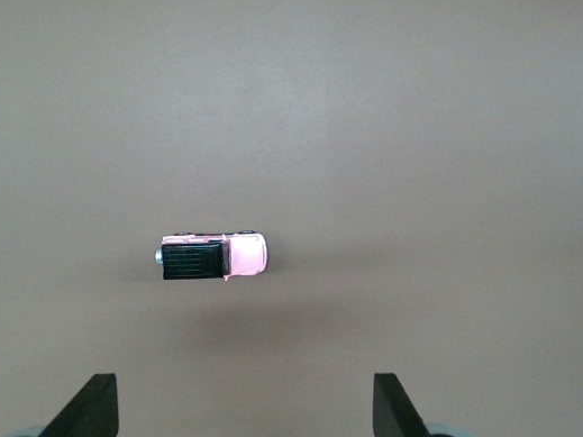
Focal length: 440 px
Looking at this photo, what's the depth of the point at (x=226, y=62)? Round it. Say it as you would aloud. Fifty-two centimetres.
Looking at this photo, what's the depth of the point at (x=471, y=318)? Round it. Say it as you would aloud. Fifty-nine centimetres.
Looking at this photo, what's the depth of the point at (x=466, y=408)? Round it. Say it as you would aloud. Sixty centimetres.
